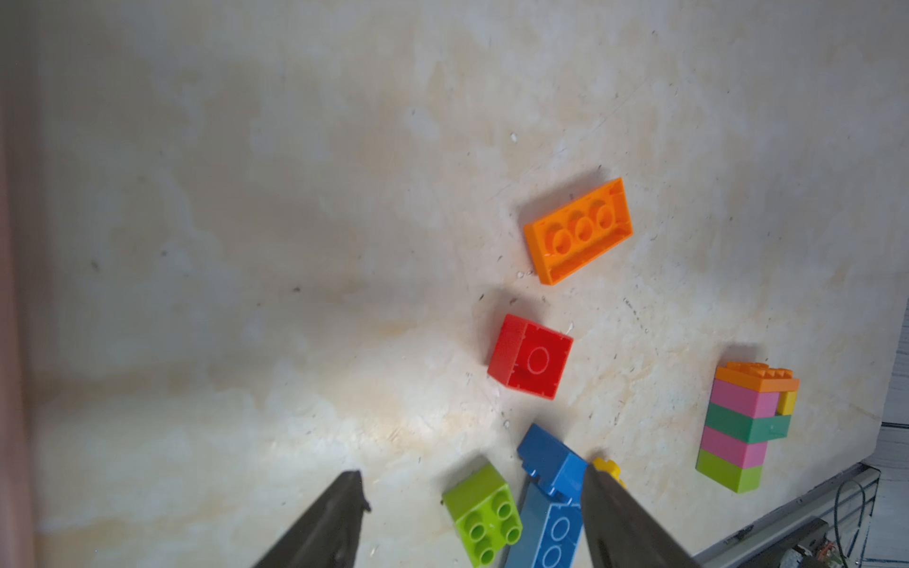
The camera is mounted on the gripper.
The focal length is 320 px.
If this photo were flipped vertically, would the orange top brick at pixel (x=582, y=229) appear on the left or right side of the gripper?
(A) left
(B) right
(B) right
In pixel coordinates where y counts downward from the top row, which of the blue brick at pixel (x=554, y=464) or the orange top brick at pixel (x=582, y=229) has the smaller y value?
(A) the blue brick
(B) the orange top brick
(B) the orange top brick
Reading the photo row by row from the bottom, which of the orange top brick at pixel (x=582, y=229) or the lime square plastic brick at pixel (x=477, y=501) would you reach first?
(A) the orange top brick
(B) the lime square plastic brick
(B) the lime square plastic brick
